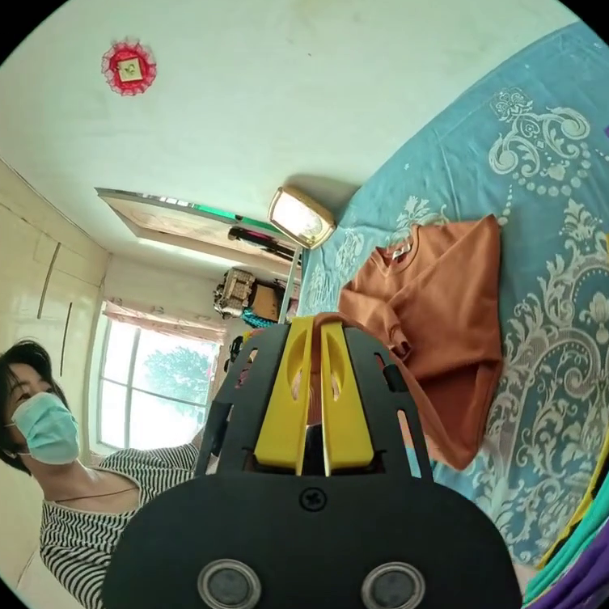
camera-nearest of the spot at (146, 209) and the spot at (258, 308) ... the spot at (146, 209)
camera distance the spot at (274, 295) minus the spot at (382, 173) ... 2.19 m
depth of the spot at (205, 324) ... 3.24 m
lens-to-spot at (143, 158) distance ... 0.97 m
